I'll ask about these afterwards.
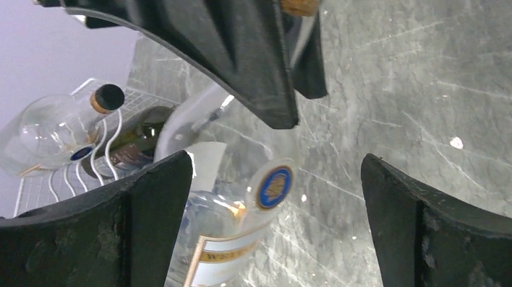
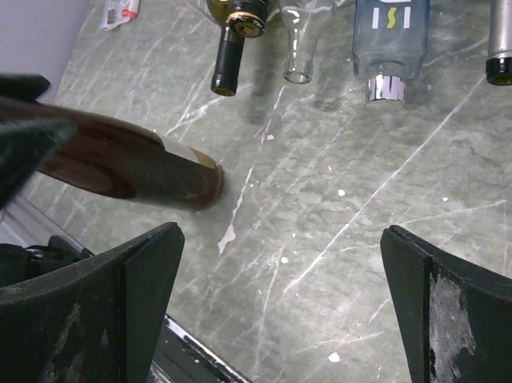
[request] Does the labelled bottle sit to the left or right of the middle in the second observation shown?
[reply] Right.
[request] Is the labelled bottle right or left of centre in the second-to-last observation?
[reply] Left.
